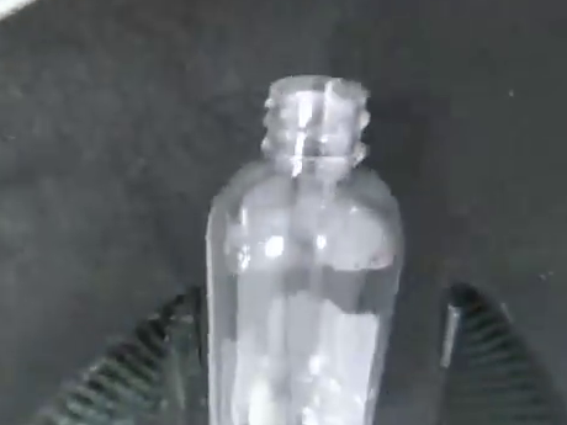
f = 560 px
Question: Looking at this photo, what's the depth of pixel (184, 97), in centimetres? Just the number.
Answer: 12.4

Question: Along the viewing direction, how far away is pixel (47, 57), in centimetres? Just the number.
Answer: 12.1

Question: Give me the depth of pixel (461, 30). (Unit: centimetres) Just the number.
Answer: 11.5

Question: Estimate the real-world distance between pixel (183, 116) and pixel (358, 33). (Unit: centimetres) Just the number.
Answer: 4.2

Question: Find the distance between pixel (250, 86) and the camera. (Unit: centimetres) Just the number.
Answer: 12.2

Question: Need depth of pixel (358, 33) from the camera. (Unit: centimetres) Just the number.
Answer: 11.6

